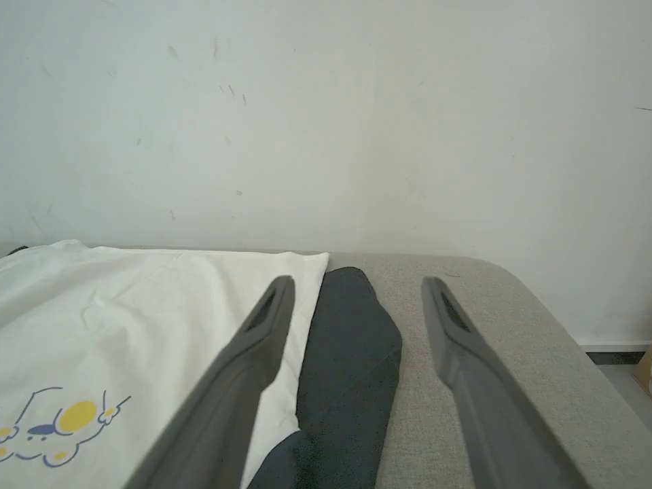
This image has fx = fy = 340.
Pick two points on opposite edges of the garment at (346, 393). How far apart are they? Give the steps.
True span ≈ 7.6 cm
Edge pixels: (299, 377), (390, 409)
Apparent span = √((390 − 299)² + (409 − 377)²) = 96 px
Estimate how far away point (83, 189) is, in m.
0.586
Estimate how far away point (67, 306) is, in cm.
32.9
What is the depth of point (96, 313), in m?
0.324
